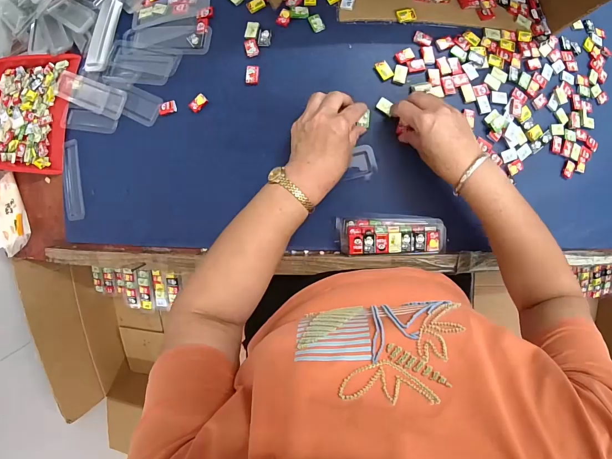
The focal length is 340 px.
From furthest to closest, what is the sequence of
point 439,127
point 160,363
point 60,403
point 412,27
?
point 60,403 → point 412,27 → point 439,127 → point 160,363

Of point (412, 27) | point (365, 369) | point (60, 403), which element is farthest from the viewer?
point (60, 403)

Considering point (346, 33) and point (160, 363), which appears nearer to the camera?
point (160, 363)

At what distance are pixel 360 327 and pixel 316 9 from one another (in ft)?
1.40

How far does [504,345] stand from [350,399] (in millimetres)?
129

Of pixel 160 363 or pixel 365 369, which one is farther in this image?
pixel 160 363

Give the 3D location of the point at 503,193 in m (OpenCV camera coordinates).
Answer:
(0.220, -0.040, 0.335)

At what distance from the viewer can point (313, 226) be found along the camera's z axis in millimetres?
474

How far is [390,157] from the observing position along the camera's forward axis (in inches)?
17.40

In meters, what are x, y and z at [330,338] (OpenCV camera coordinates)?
(0.019, 0.087, 0.263)

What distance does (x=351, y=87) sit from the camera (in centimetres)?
43.6

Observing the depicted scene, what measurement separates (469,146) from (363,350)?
257 millimetres

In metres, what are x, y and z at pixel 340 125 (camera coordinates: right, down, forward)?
(0.038, -0.117, 0.372)

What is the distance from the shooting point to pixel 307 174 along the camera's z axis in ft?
1.25

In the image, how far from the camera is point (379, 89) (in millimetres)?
430

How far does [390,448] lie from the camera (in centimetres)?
17.2

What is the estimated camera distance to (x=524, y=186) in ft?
1.42

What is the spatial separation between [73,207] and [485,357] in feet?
2.04

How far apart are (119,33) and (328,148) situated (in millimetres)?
413

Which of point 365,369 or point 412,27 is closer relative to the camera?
point 365,369

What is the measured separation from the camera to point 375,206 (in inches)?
17.87

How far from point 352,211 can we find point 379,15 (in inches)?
11.35

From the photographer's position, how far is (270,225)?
371mm
